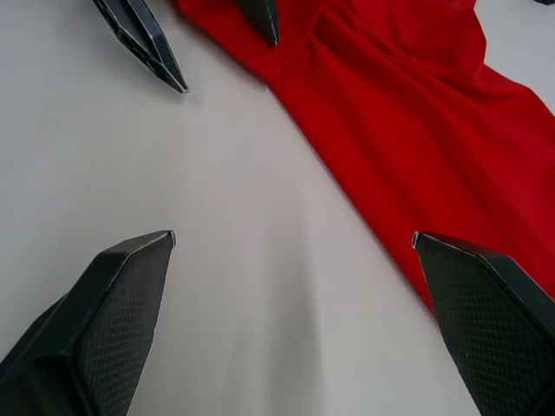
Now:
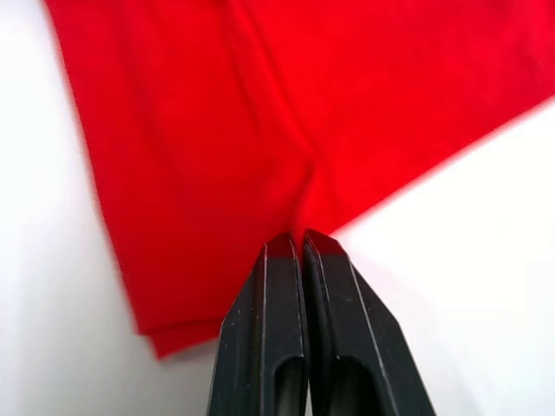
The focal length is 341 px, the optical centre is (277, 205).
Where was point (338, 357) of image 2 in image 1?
on the gripper
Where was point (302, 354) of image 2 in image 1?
on the gripper
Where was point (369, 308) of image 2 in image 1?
on the gripper
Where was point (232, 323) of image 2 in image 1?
on the gripper
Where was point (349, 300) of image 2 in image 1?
on the gripper
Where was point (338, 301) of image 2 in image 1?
on the gripper
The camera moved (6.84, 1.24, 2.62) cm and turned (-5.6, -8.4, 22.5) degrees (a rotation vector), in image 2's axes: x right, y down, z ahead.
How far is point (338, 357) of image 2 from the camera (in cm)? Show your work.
Same point in image 1: it moves with the camera, so can't triangulate
Depth by eye ~ 5.5 cm
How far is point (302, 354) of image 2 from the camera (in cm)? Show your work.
Same point in image 1: it moves with the camera, so can't triangulate
Depth by eye ~ 5.6 cm
